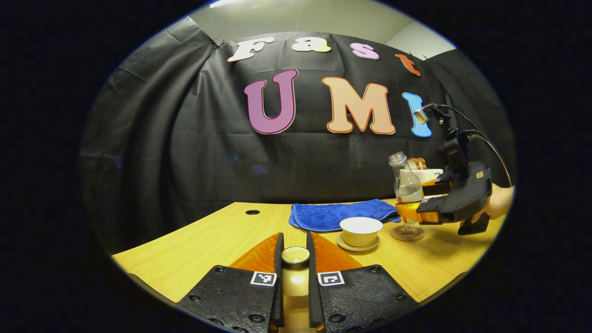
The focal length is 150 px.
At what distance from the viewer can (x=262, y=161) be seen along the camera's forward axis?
624 mm

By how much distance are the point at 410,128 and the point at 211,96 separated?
1018 mm

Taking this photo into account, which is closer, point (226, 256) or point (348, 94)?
point (226, 256)

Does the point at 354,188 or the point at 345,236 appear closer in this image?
the point at 345,236

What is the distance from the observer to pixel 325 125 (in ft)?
1.916

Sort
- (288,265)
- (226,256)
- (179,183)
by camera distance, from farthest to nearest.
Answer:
(179,183)
(226,256)
(288,265)

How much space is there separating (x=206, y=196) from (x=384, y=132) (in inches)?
34.37

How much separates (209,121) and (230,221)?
1.687ft

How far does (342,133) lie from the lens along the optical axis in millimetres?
580

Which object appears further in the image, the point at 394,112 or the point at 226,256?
the point at 394,112

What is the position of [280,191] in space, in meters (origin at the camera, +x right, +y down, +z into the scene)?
(-0.062, 0.108, 0.636)

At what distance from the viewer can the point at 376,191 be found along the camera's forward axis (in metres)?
0.603

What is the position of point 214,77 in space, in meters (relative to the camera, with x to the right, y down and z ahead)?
(-0.440, -0.568, 0.565)

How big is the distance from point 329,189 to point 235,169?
43.1cm

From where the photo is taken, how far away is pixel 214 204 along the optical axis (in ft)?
1.961

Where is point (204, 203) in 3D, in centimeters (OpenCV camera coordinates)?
(-41.1, 17.2, 56.3)

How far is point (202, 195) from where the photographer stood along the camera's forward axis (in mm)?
560

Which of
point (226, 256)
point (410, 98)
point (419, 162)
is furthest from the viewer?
point (410, 98)

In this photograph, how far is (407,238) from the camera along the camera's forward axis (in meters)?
0.220

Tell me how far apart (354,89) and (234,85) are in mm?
592

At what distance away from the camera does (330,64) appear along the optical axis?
56.6 cm

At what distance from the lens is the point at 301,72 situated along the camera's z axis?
1.885 ft

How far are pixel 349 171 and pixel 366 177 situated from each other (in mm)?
86
